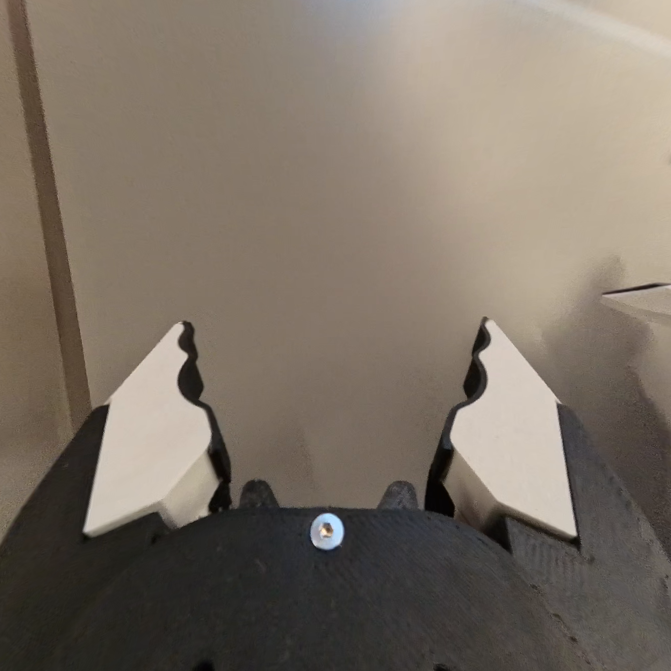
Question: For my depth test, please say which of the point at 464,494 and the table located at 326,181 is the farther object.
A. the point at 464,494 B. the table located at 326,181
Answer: B

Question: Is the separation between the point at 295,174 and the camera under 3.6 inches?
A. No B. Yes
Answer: A

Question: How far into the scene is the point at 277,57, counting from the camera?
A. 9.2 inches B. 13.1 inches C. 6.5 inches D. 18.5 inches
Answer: A

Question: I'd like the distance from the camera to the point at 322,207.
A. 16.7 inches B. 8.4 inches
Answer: B

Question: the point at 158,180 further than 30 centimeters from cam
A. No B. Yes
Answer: A

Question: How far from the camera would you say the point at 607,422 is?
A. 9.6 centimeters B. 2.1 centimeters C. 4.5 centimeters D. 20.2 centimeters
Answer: D

